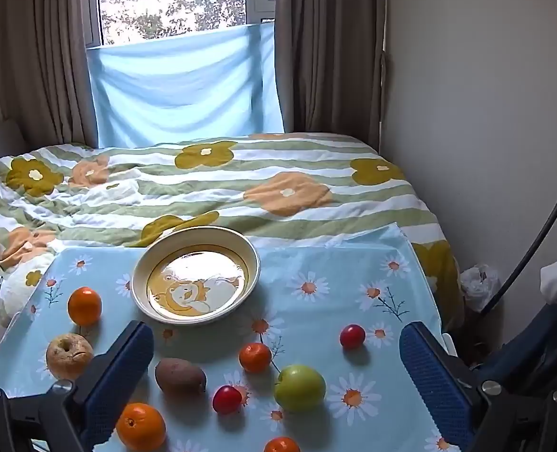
(1) Which of these is closer to the viewer: pixel (163, 135) or pixel (398, 101)?
Solution: pixel (398, 101)
(2) Which of these is closer to the viewer: pixel (376, 223) or pixel (169, 305)?
Solution: pixel (169, 305)
(3) Which of these is closer to the viewer: pixel (72, 394) or pixel (393, 47)?
Solution: pixel (72, 394)
(4) Depth of pixel (172, 43) from the viewer? Roughly is fine.
Solution: about 1312 millimetres
(5) Pixel (376, 223) to pixel (398, 101), how far? Roughly is fine.
Solution: about 787 millimetres
